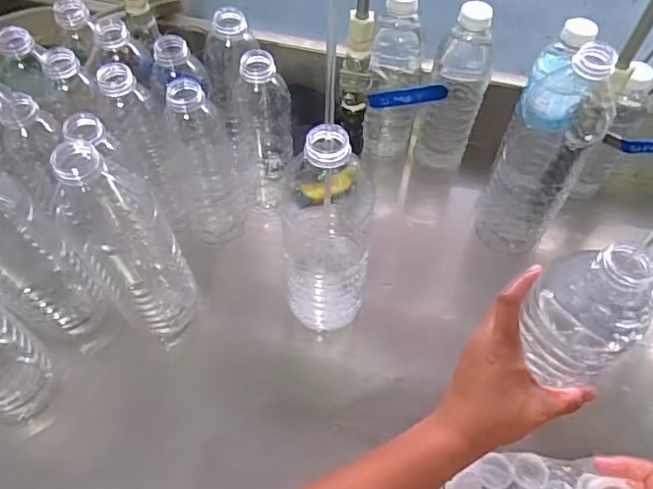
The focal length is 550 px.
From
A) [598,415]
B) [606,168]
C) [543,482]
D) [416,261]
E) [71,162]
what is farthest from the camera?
[416,261]

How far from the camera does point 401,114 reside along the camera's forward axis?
67.0 cm

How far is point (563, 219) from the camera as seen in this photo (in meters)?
0.700

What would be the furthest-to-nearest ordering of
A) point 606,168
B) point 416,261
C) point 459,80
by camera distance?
point 416,261 → point 606,168 → point 459,80

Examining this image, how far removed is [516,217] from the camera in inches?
24.59

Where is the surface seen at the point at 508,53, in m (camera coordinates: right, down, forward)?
(0.232, -0.244, 0.696)

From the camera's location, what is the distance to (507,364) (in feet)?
1.343

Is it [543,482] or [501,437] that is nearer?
[501,437]

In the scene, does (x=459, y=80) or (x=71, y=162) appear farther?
(x=459, y=80)

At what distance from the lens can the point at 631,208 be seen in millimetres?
709

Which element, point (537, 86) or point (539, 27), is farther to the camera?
point (539, 27)

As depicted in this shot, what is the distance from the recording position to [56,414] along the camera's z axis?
1.773 feet

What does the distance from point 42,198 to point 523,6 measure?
575mm

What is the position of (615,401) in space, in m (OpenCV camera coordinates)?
(0.290, 0.158, 0.550)

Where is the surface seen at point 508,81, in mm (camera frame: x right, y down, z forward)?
(211, -188, 632)

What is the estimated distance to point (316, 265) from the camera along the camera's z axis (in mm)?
548

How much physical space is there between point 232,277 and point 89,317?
0.165 metres

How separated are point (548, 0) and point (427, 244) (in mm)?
375

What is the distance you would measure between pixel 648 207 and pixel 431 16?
0.372m

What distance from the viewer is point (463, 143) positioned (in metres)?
0.683

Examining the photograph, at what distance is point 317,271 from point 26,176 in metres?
0.281

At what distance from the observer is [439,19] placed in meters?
0.688
